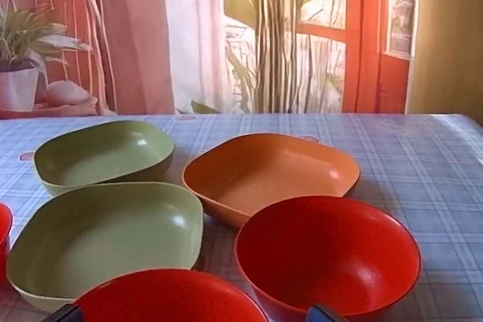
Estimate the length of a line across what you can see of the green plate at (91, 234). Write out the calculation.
Physical span ≈ 15.8 cm
Edges: (7, 267), (201, 207)
Apparent span = sqrt((201 - 7)^2 + (267 - 207)^2) = 203 px
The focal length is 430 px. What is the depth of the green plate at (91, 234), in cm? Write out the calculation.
Distance = focal length * physical span / apparent span = 430 * 15.8 / 203 = 33.5 cm
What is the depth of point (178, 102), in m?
0.720
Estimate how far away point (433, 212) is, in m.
0.356
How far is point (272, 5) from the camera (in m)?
0.585
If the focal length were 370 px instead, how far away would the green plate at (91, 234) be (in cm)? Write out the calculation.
Distance = focal length * physical span / apparent span = 370 * 15.8 / 203 = 28.8 cm
